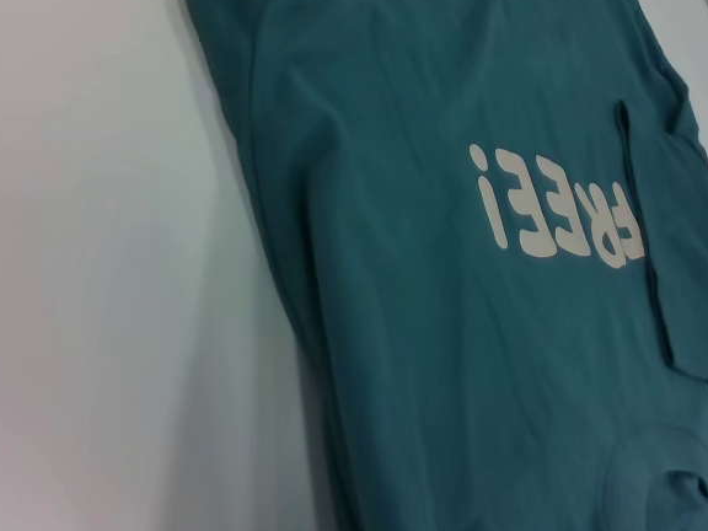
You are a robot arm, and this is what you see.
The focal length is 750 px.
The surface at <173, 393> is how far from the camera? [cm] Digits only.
18.3
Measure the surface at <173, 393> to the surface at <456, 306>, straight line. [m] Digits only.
0.125
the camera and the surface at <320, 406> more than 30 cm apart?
No.
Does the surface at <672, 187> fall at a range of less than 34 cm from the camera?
No.
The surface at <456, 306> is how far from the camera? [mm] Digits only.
276
